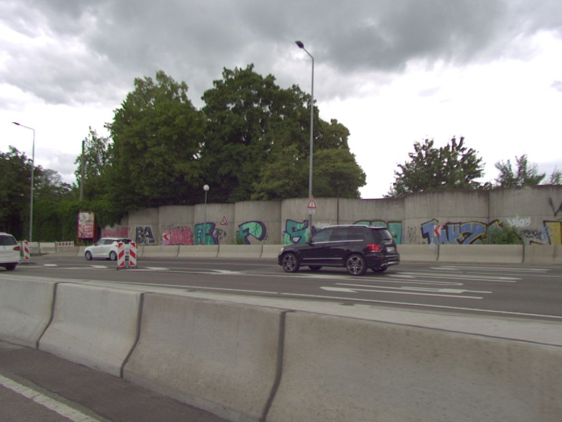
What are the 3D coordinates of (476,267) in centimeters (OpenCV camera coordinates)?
(751, 210, 1736)

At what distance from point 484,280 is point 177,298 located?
8541mm

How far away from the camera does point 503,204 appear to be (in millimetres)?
23912

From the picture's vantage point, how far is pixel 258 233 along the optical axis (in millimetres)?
33531

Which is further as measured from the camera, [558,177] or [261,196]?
[261,196]

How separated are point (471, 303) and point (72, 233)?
4623 cm

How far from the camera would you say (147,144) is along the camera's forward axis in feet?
124

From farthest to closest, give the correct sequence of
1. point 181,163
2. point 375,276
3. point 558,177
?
point 181,163 → point 558,177 → point 375,276

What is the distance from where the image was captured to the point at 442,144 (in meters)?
35.7

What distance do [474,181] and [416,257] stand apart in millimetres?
23544

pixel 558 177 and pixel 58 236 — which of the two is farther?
pixel 58 236

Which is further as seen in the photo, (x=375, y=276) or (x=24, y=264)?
(x=24, y=264)

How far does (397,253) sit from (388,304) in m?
5.08

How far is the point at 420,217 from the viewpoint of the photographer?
26.0 metres

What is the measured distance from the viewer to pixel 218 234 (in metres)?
36.3

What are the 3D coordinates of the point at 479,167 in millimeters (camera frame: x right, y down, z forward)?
(14259, -3035, 32792)

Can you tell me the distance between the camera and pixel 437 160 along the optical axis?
110ft

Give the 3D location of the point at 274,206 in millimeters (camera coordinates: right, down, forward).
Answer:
(-490, -351, 33639)

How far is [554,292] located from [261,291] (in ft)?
21.9

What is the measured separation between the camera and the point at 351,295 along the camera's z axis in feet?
33.9

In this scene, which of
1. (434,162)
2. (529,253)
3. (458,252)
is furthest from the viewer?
(434,162)

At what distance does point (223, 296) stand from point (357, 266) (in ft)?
18.7

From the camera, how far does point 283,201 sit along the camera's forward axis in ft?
106
